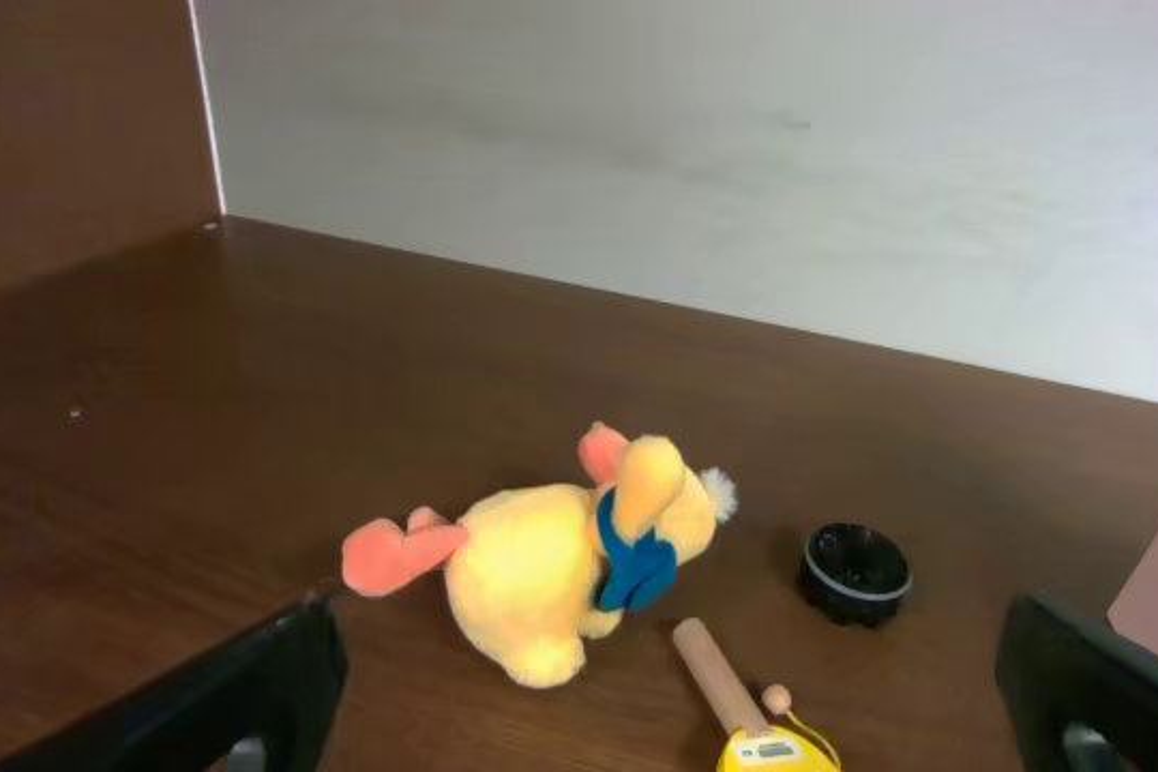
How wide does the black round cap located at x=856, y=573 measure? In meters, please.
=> approximately 0.050 m
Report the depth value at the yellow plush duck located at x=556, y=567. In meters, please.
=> approximately 0.264 m
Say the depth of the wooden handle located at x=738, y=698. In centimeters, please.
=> approximately 27.2 cm
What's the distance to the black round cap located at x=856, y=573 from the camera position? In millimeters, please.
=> approximately 342 mm
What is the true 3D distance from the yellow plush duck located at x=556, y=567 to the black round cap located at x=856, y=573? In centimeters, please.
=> approximately 15.7 cm
